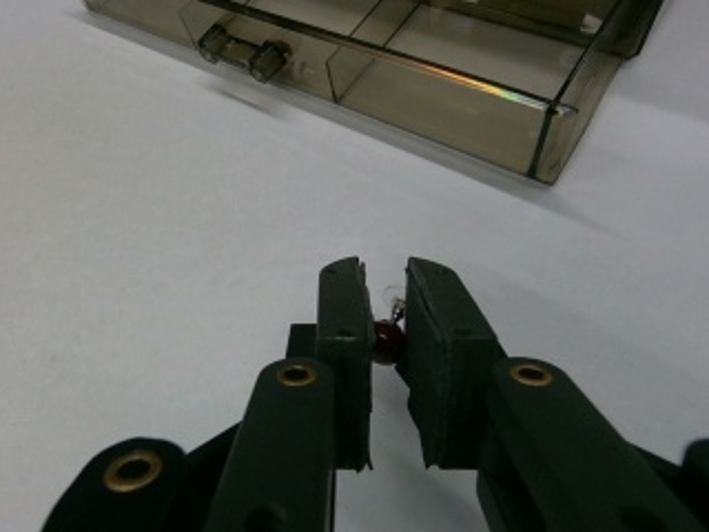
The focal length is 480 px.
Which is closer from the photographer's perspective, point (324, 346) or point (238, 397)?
point (324, 346)

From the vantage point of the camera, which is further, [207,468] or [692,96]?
[692,96]

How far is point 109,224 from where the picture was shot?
160mm

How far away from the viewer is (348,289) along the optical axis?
89 mm

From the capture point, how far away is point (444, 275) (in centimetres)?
9.3

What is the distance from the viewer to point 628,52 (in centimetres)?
16.4

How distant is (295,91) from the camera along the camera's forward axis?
0.593 feet

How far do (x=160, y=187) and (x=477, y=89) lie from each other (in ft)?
0.354

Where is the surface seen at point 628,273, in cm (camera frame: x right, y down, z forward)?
(7.3, 0.2, 13.0)

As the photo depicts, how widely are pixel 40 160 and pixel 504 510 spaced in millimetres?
195

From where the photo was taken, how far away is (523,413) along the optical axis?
0.061 meters

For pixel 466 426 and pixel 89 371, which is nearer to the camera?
pixel 466 426

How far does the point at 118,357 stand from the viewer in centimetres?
13.5

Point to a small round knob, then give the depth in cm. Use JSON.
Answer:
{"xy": [264, 63], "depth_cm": 16.3}

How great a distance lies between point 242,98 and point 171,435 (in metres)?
0.124

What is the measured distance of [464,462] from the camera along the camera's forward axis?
3.02 inches

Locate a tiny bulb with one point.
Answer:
(386, 329)

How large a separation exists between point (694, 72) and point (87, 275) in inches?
8.23

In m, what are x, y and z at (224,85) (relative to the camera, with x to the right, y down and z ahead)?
(-0.051, -0.071, 0.188)
